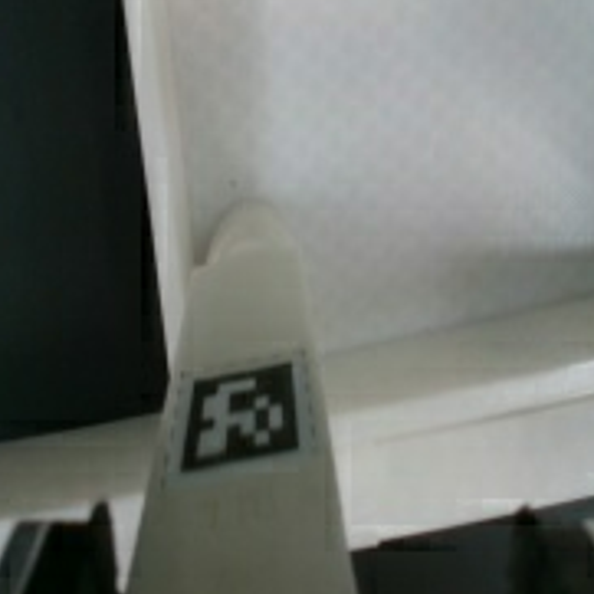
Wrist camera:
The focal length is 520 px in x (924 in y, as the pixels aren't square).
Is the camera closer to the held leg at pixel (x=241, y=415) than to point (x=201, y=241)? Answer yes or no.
Yes.
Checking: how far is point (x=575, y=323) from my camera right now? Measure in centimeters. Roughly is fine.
Approx. 18 cm.
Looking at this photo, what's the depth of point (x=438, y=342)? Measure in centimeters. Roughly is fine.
Approx. 18 cm.
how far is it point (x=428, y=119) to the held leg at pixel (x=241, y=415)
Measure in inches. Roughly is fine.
Approx. 4 in.
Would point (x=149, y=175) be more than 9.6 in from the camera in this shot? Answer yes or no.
No.
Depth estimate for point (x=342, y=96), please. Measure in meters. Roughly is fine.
Approx. 0.17 m.
